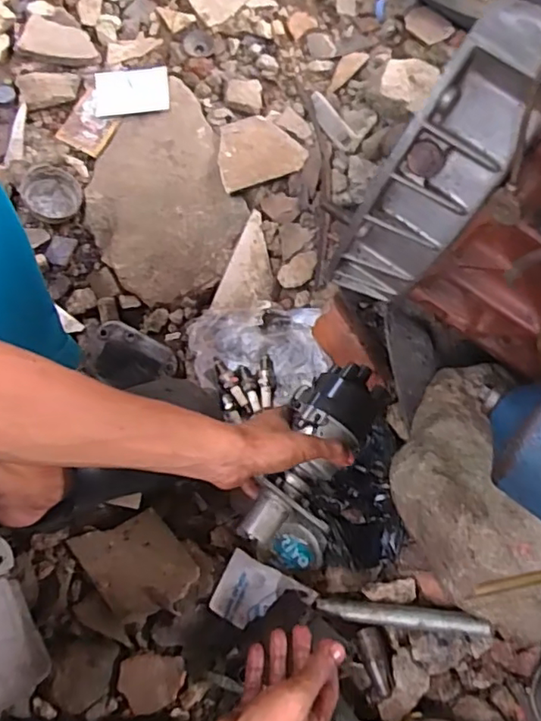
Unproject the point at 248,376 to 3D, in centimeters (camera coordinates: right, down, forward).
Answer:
(-2.7, 1.9, 69.8)

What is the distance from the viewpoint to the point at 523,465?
0.406 m

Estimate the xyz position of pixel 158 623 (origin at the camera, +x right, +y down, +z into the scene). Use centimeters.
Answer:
(-12.3, 28.7, 63.7)

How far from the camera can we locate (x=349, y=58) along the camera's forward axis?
2.756 ft

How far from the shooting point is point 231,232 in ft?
2.531

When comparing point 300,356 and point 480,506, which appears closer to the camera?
point 480,506

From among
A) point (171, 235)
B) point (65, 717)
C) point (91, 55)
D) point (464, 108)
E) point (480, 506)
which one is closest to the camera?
point (464, 108)

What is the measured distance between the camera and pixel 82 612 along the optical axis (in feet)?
2.119

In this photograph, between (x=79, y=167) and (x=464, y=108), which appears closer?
(x=464, y=108)

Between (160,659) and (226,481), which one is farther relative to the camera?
(160,659)

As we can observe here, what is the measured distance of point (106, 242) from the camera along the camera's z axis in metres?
0.764

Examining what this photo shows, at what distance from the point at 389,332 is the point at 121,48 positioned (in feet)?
1.960

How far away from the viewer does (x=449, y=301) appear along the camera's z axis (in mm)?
527

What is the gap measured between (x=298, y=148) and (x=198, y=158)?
138 millimetres

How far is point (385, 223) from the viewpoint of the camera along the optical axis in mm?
426

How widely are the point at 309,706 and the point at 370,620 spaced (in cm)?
20.5

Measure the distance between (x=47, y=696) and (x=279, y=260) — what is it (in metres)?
0.575

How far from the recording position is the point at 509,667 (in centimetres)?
64.3

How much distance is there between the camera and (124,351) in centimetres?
69.3

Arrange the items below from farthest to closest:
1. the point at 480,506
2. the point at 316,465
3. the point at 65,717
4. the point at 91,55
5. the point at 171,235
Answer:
the point at 91,55, the point at 171,235, the point at 65,717, the point at 316,465, the point at 480,506

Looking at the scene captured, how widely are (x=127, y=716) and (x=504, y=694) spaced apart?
0.404 meters

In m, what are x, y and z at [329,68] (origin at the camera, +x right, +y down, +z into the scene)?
(0.086, -0.426, 0.841)

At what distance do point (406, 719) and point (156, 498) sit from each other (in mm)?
355
